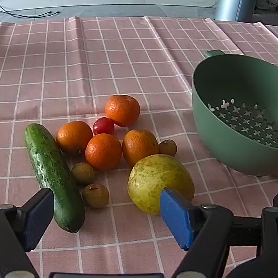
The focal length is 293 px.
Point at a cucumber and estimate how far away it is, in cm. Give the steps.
Position in the image: (53, 174)
Edge pixels: (39, 184), (70, 171)
Span in the image = sqrt((70 - 39)**2 + (184 - 171)**2) = 34 px
Real span ~ 3.5 cm
Distance = focal length * real span / span in the image = 293 * 3.5 / 34 = 30.2 cm
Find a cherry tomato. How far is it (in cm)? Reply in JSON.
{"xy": [103, 125], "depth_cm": 36.9}
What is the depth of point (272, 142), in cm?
38.4
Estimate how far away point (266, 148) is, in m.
0.267
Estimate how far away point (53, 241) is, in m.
0.277
